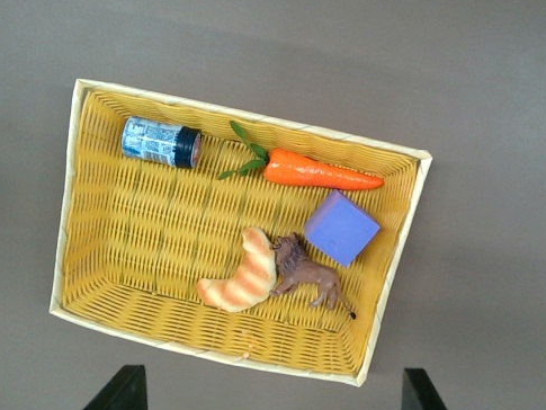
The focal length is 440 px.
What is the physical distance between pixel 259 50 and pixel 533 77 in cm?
33.1

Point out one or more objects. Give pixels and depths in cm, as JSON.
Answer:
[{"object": "yellow basket", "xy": [63, 229], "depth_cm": 51.9}]

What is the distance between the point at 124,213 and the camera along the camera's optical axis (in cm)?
57.0

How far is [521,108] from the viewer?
510 mm

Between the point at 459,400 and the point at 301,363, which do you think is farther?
the point at 459,400

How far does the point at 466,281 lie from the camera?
1.794 ft

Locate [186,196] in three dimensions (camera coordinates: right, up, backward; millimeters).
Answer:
(-108, 10, -559)

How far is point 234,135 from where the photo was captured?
0.525 m

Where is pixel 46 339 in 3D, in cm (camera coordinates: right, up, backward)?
(-30.7, -18.4, -60.8)

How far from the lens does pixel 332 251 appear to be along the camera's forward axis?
49.3 cm

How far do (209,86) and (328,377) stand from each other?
0.380 meters

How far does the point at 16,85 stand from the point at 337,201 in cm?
41.6

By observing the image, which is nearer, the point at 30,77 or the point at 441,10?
the point at 441,10

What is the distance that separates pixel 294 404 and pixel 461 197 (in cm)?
35.9

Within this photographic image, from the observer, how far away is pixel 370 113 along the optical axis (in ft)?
1.728

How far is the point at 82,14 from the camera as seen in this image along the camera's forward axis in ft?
1.767

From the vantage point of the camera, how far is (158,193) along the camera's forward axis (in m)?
0.561

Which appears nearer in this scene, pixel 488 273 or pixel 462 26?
pixel 462 26
